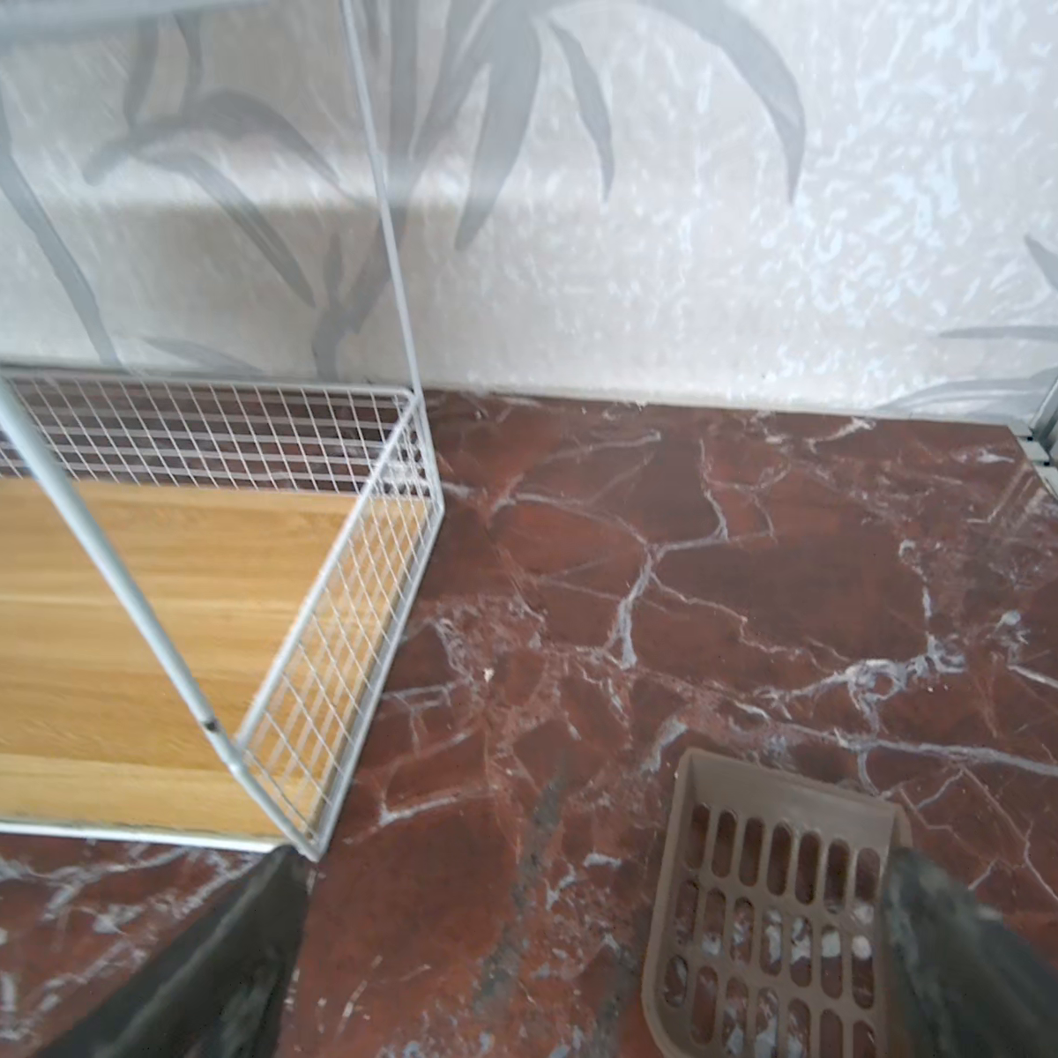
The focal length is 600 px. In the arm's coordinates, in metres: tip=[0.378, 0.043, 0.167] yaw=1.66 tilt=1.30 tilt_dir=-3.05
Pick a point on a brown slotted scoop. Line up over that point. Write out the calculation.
Brown slotted scoop: at (769, 906)
Where the gripper would land: below the image
Offset right in the image ≈ 0.069 m
Offset up in the image ≈ 0.041 m
Image right, in the arm's axes = (cos(yaw), sin(yaw)) = (cos(1.66), sin(1.66)) = (-0.089, 0.996)
Image up, in the arm's axes = (-sin(yaw), cos(yaw)) = (-0.996, -0.089)
Move = offset right × image right + offset up × image up = 0.069 × (-0.089, 0.996) + 0.041 × (-0.996, -0.089) = (-0.047, 0.065) m
New position = tip + move = (0.378, 0.043) + (-0.047, 0.065) = (0.331, 0.108) m
Distance to move = √((-0.047)² + 0.065²) = 0.080 m
Lined up already (within 0.02 m)? 0.080 ≥ 0.02, so no
